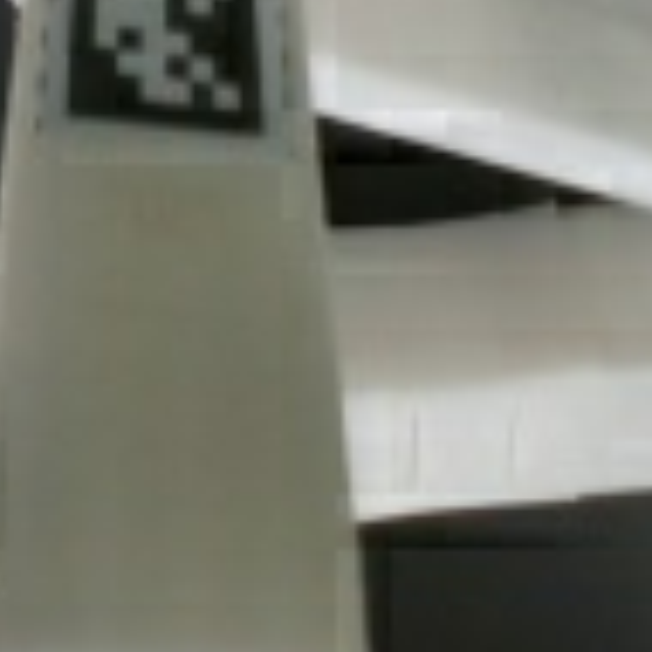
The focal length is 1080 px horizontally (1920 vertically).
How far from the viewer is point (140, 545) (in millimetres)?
83

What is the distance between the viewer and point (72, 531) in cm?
8.2

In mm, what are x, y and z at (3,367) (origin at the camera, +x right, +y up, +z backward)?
(-27, -2, -89)

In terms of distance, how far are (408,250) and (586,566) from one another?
3.45 inches

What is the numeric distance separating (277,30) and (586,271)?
0.135m

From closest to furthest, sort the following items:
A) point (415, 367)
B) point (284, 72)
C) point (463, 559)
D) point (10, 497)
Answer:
point (10, 497) < point (284, 72) < point (415, 367) < point (463, 559)

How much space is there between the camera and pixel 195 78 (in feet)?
0.370

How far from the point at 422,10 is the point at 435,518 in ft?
0.322

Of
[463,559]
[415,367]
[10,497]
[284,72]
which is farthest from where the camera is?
[463,559]

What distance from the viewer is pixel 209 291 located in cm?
9.8

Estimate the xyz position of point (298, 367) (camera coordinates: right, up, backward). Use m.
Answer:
(-0.002, -0.002, -0.095)

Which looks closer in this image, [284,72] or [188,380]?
[188,380]

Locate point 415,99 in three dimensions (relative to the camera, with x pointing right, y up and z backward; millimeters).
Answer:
(16, 23, -196)

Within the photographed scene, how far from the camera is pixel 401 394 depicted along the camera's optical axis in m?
0.225

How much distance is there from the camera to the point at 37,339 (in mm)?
91

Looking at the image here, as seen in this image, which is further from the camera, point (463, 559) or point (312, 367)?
point (463, 559)

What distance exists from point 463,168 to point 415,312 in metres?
0.022

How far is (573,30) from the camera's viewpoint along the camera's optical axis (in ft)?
0.725

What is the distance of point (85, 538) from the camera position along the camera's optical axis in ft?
0.270

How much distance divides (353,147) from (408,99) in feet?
0.130

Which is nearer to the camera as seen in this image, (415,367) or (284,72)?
(284,72)

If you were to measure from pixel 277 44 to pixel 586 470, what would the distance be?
0.136 meters

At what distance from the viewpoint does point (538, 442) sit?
9.14 inches
